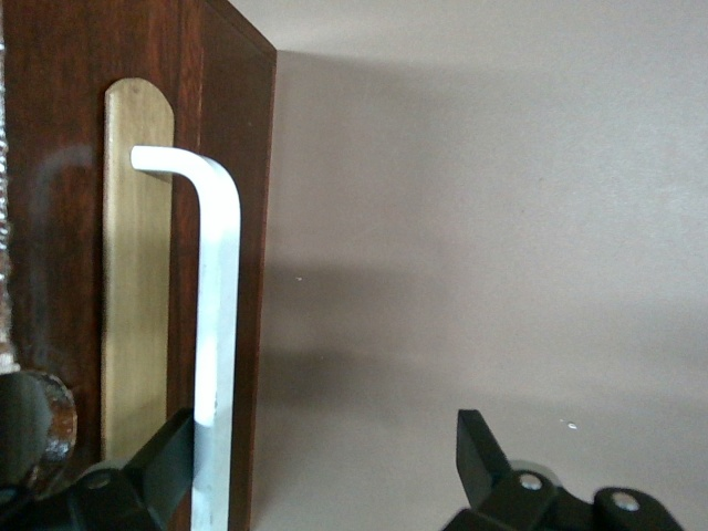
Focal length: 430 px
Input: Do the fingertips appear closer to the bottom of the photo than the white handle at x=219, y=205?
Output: Yes.
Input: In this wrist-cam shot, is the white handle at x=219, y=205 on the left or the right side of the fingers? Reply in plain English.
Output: The lateral correction needed for the white handle at x=219, y=205 is to the left.
